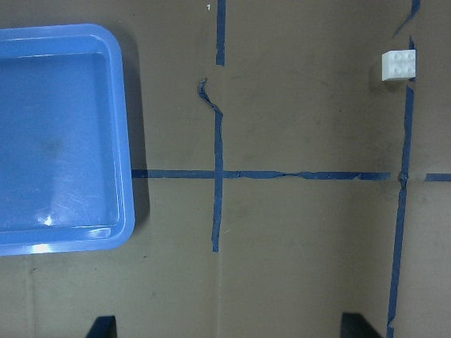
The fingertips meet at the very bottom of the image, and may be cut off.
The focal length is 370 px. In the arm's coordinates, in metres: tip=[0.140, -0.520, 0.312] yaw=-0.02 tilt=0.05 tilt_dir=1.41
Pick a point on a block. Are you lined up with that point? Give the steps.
Block: pixel (399, 62)
Spot straight below the gripper: (208, 220)
Offset right in the image ≈ 0.229 m
Offset up in the image ≈ 0.187 m
Image right, in the arm's axes = (cos(yaw), sin(yaw)) = (cos(-0.02), sin(-0.02)) = (1.000, -0.020)
Image up, in the arm's axes = (-sin(yaw), cos(yaw)) = (0.020, 1.000)
Move = offset right × image right + offset up × image up = 0.229 × (1.000, -0.020) + 0.187 × (0.020, 1.000) = (0.233, 0.182) m
Goal = tip + move = (0.140, -0.520) + (0.233, 0.182) = (0.373, -0.338) m
Length of the move = √(0.233² + 0.182²) = 0.296 m
Lined up (within 0.02 m)? 0.296 ≥ 0.02, so no
